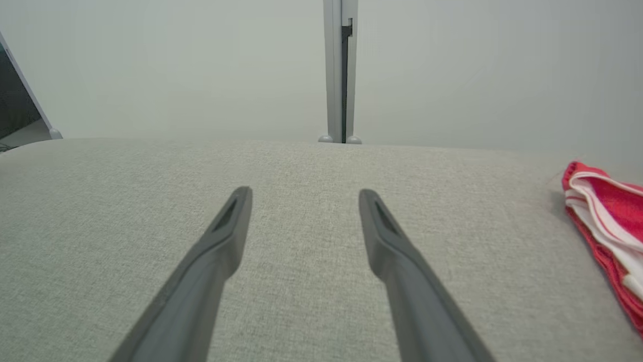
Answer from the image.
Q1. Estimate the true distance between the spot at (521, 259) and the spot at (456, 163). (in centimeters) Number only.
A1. 14.9

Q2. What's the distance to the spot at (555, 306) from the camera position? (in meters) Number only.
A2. 0.169

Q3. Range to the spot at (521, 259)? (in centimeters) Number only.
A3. 20.0

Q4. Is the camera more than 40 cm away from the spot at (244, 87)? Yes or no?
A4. yes

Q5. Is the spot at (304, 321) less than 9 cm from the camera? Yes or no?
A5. no

